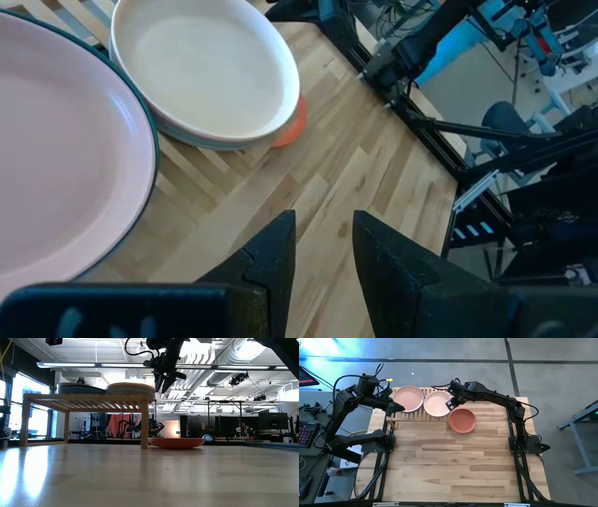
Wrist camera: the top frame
the pink plate at [64, 149] depth (inches) = 9
the pink plate at [64, 149] left-right relation to gripper = left
